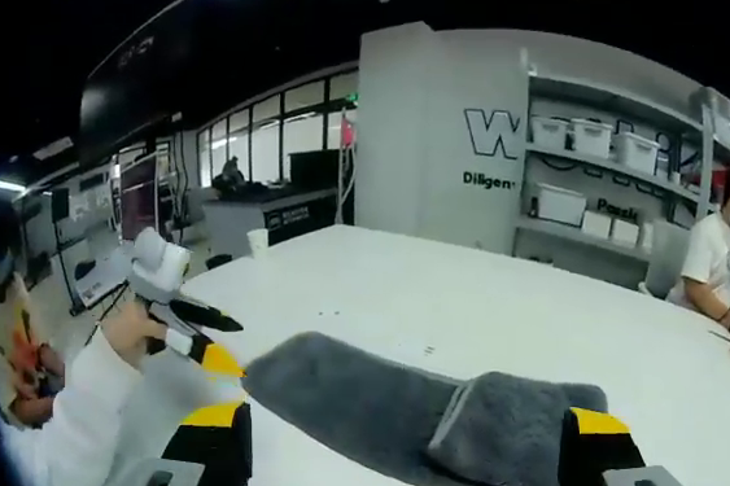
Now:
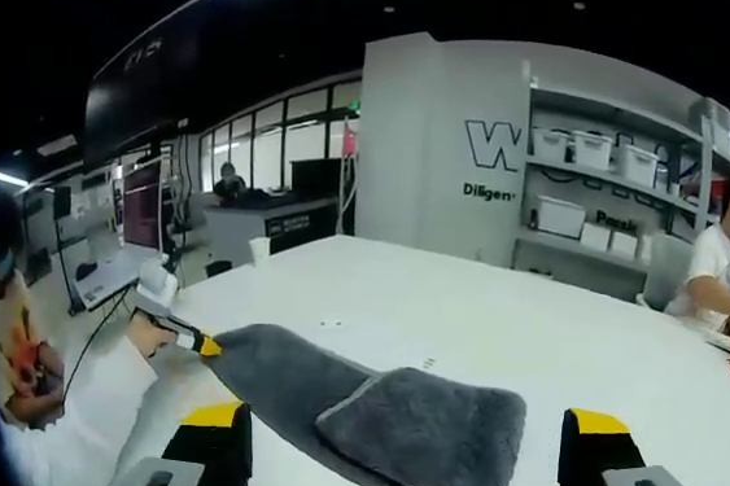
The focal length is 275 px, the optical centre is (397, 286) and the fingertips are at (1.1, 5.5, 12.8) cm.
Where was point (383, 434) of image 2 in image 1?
[397, 426]
